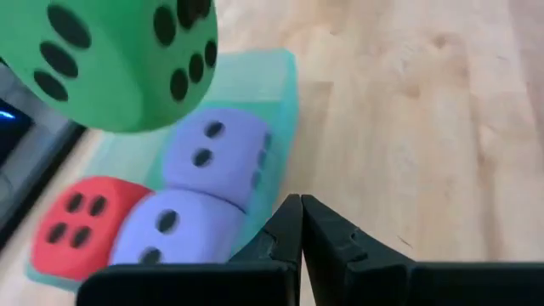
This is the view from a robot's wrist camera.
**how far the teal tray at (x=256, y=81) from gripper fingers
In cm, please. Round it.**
24 centimetres.

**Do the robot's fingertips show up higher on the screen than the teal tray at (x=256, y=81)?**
No.

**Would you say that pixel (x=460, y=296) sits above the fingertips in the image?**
No.

